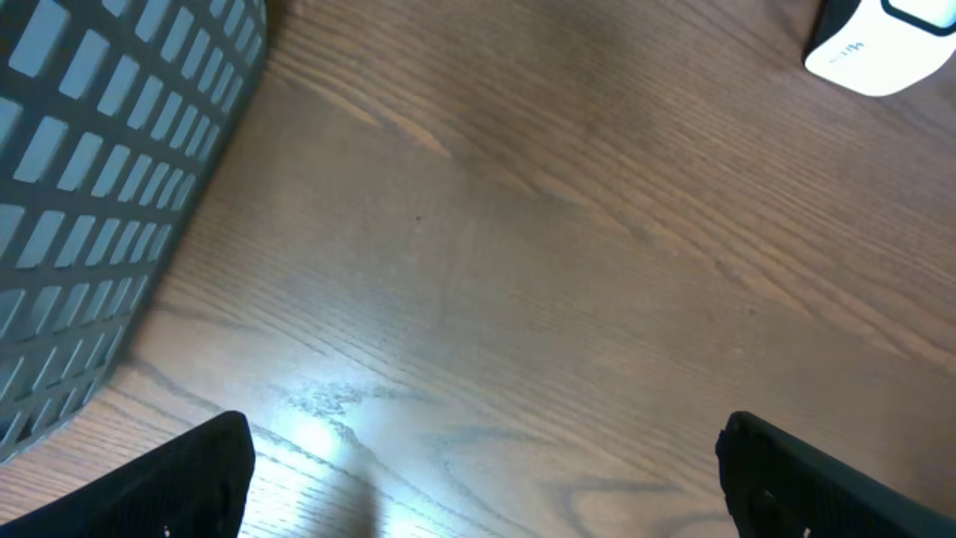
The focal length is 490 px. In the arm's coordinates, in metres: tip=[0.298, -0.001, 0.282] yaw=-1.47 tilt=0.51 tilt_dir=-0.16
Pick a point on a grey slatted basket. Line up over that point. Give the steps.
Grey slatted basket: pixel (130, 72)
Going straight down, the gripper lands at: (425, 324)
Gap right in the picture ≈ -0.138 m
Gap up in the picture ≈ 0.124 m
Picture right, in the arm's axes = (cos(yaw), sin(yaw)) = (cos(-1.47), sin(-1.47)) = (0.101, -0.995)
Picture up, in the arm's axes = (-sin(yaw), cos(yaw)) = (0.995, 0.101)
Move = gap right × picture right + gap up × picture up = -0.138 × (0.101, -0.995) + 0.124 × (0.995, 0.101) = (0.109, 0.150) m
Goal = tip + move = (0.298, -0.001) + (0.109, 0.150) = (0.407, 0.149) m
Distance to move = √(0.109² + 0.150²) = 0.185 m
Lined up to begin with (within 0.02 m)? 0.185 ≥ 0.02, so no
